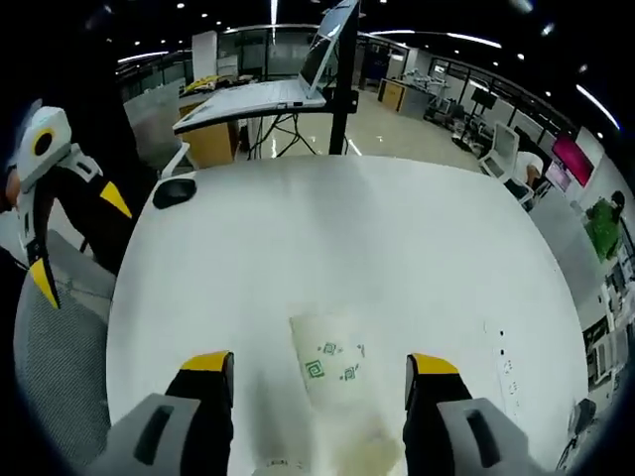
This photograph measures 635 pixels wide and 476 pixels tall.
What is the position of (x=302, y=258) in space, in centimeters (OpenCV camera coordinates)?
(-2.1, 0.5, 28.2)

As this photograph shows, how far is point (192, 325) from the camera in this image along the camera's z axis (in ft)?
0.689

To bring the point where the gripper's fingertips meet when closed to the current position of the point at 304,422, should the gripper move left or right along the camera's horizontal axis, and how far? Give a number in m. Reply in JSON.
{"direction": "left", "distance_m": 0.025}

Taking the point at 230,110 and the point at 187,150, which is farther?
the point at 187,150

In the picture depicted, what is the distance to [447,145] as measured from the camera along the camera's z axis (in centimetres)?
278.6

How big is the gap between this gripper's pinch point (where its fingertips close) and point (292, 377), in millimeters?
105

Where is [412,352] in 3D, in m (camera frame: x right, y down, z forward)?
(0.115, 0.119, 0.215)

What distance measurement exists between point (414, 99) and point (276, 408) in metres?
4.974

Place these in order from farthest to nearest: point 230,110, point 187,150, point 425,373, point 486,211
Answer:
point 187,150 > point 486,211 > point 230,110 > point 425,373

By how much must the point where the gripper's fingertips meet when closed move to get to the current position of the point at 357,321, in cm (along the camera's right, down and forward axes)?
(3.6, 2.4, 10.8)

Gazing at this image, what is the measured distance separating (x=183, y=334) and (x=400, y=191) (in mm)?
453

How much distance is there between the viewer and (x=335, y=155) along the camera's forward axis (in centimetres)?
46.5

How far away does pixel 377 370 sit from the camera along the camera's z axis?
0.660ft

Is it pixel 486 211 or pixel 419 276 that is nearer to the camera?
pixel 419 276

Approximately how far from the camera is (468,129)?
2.918 meters

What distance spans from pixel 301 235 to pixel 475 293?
302 millimetres

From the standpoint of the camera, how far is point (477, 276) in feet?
0.949

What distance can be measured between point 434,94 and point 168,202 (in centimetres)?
532.0

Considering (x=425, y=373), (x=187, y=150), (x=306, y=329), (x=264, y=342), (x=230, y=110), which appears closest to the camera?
(x=425, y=373)

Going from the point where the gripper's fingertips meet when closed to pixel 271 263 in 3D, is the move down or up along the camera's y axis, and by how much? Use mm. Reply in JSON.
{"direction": "up", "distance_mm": 44}

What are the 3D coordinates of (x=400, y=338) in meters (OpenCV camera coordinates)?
(0.100, 0.102, 0.225)

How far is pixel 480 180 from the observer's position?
1.758 feet

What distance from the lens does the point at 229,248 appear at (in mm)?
281

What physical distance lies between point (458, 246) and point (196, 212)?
0.480 meters

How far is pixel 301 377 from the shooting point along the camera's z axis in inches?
7.62

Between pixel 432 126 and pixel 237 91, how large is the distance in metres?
4.716

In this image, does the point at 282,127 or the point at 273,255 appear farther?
the point at 282,127
